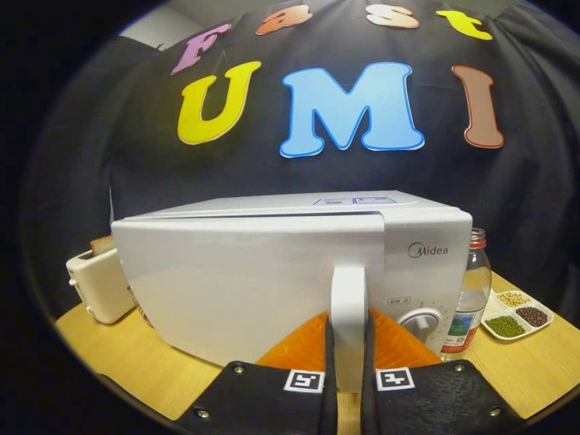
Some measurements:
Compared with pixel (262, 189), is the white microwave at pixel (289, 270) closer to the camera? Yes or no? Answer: Yes
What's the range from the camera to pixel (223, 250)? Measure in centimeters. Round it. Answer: ~18 cm
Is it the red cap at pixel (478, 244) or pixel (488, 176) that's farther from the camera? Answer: Pixel (488, 176)
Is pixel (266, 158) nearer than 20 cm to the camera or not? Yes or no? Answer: No
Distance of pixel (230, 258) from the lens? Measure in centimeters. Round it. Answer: ~18 cm
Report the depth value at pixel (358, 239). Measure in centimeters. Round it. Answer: ~15 cm
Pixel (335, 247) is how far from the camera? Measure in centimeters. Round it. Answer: ~15 cm
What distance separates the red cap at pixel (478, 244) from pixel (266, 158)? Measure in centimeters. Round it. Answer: ~49 cm
